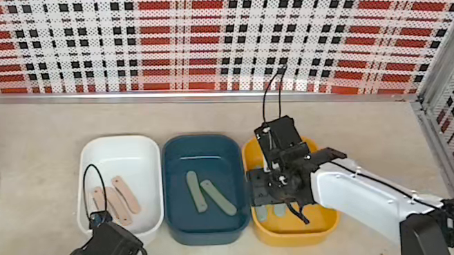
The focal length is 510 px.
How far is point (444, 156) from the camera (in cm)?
118.5
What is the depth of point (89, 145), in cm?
106.0
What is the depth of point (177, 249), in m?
0.984
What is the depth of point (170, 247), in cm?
99.0
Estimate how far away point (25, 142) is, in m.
1.171
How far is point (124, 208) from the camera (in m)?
1.036
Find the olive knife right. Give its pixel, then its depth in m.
(229, 207), 1.030 m
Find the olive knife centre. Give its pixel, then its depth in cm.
(192, 179), 107.6 cm
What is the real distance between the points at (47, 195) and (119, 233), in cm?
46.6
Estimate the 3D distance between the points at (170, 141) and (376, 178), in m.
0.503
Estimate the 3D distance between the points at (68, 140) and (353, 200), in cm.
70.5
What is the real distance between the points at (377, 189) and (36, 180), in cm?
72.2
